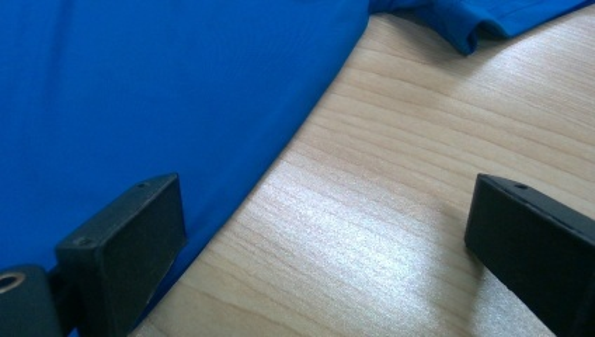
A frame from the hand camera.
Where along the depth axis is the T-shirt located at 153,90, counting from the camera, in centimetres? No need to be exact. It's roughly 13cm from the lens.
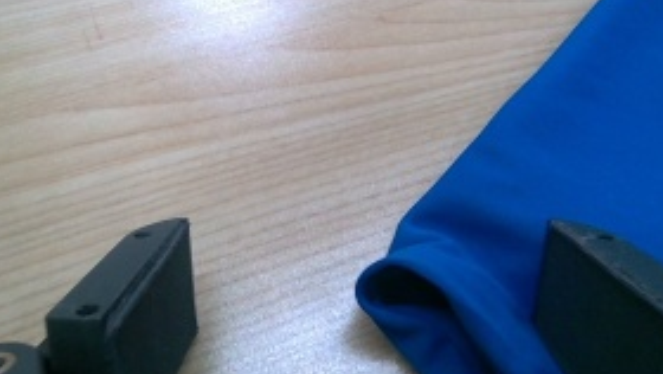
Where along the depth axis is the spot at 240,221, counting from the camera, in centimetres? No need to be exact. It's roughly 12cm from the lens.
